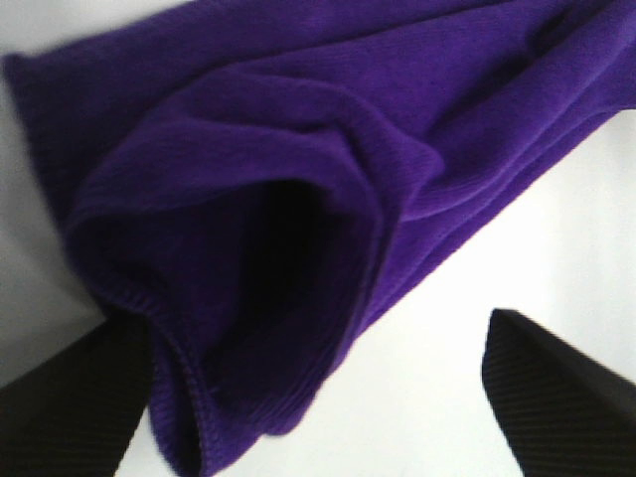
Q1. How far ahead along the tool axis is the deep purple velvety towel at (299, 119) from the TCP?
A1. Still 3.1cm.

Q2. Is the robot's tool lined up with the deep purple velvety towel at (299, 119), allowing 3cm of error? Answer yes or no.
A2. no

